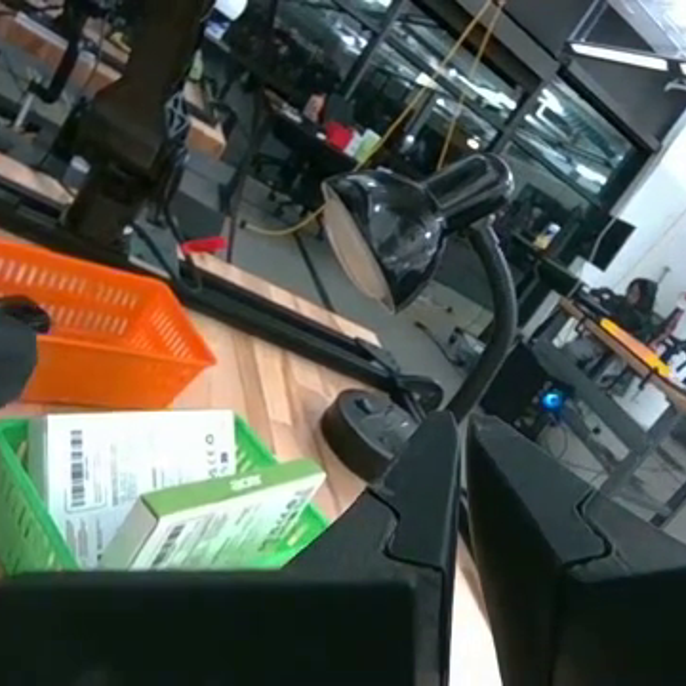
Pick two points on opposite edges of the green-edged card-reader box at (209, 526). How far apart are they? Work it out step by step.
Real size ≈ 10.5 cm
Edge pixels: (106, 549), (305, 506)
Apparent size = √((305 - 106)² + (549 - 506)²) = 204 px
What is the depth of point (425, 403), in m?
0.752
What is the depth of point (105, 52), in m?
1.422
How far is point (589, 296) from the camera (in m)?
3.809
